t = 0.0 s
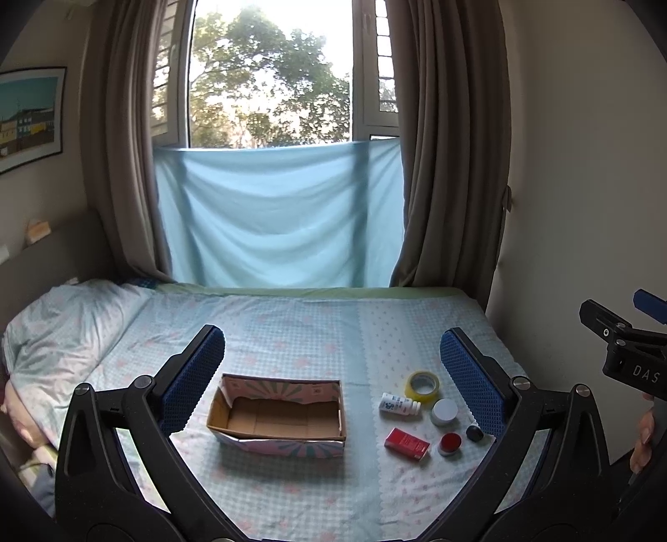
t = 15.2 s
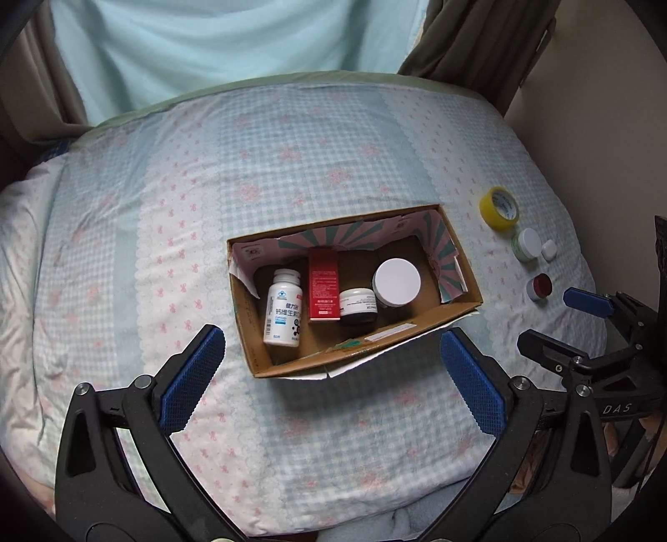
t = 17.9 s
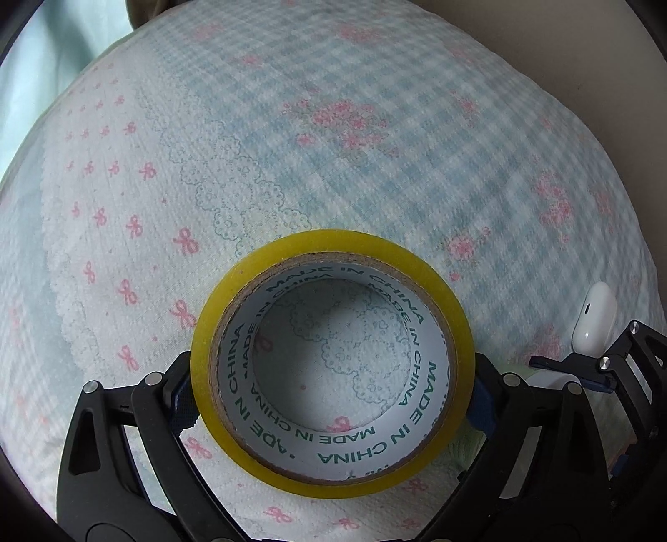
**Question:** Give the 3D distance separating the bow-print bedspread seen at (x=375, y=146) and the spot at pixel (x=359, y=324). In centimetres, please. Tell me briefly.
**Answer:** Close to 9.0 centimeters.

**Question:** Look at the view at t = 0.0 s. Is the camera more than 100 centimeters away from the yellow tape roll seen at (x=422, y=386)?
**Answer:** Nope

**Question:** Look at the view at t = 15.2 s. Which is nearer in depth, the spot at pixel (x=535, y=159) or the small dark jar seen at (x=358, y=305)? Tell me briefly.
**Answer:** The small dark jar seen at (x=358, y=305) is nearer the lens.

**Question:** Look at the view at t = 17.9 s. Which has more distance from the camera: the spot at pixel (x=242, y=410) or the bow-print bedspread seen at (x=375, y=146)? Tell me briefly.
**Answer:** The bow-print bedspread seen at (x=375, y=146), I'd say.

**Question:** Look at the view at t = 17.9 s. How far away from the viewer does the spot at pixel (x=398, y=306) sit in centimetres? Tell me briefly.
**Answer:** Approximately 10.1 centimeters.

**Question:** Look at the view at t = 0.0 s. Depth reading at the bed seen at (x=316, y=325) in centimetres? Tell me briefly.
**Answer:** It's about 91.3 centimeters away.

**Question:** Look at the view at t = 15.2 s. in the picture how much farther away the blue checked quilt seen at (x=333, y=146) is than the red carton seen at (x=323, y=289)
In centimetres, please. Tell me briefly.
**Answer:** Approximately 15.1 centimeters.

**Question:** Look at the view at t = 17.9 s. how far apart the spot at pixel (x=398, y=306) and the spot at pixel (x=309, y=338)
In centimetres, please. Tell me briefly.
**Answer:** About 3.9 centimeters.

